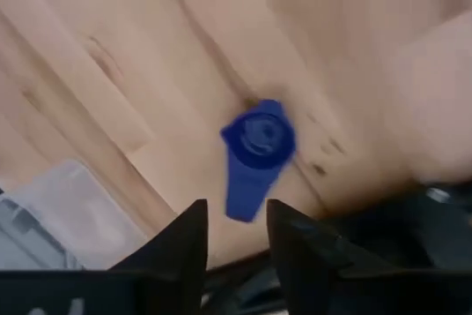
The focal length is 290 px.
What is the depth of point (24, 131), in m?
0.305
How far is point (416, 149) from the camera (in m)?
0.215
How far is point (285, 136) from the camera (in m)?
0.215
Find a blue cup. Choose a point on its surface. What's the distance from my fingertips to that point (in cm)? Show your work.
Where the fingertips would meet: at (241, 209), depth ≈ 10.9 cm
Blue cup: at (236, 212), depth ≈ 27.2 cm
Forward = object depth − fingertip depth = 27.2 − 10.9 = 16.3 cm
Right of the fingertips ≈ 1.1 cm
Down from the fingertips ≈ 3.0 cm
Straight-line distance = √(forward² + right² + down²) = √(16.3² + 1.1² + 3.0²) = 16.6 cm
